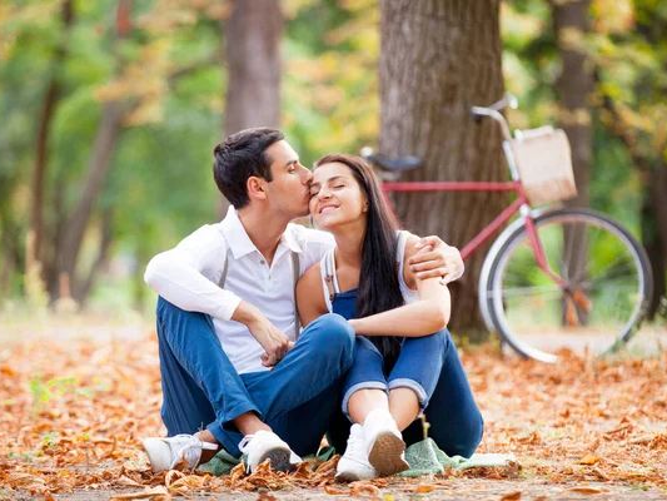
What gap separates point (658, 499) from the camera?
5.78 meters

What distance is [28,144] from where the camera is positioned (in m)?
37.5

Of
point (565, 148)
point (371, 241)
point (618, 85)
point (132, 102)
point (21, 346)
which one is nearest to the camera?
point (371, 241)

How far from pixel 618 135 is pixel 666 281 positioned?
3.96m

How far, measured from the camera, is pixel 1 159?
35.8m

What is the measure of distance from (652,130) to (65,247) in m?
13.2

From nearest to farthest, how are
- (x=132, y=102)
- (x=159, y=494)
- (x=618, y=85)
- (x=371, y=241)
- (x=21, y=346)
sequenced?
(x=159, y=494), (x=371, y=241), (x=21, y=346), (x=618, y=85), (x=132, y=102)

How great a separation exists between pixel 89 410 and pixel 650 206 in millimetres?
19605

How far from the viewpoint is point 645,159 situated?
2789 cm

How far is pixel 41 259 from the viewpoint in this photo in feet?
131

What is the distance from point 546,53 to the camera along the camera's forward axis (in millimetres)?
28326

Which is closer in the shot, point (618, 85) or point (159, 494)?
point (159, 494)

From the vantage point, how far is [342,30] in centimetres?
2699

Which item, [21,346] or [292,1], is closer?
[21,346]

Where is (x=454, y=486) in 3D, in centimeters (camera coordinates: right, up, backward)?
(38, -73, -644)

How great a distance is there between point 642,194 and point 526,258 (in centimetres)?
1485

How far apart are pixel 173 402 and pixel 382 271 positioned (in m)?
0.91

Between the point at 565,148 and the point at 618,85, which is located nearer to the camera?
the point at 565,148

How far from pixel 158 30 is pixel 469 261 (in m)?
18.4

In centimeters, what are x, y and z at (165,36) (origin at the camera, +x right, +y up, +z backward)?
(-273, 347, -3371)

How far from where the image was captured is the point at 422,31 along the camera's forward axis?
12925 millimetres

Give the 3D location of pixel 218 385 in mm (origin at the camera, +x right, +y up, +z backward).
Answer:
(-389, -455, -7014)

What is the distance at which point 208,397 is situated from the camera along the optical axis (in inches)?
284
